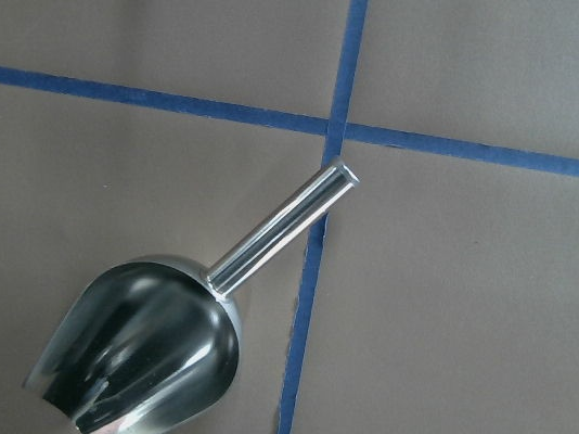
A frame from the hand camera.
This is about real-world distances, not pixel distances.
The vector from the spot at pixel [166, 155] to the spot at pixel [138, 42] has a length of 6.8 cm.
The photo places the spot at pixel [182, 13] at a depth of 29.4 cm.
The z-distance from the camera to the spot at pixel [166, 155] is 30.2 cm.
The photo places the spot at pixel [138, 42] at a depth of 29.5 cm.
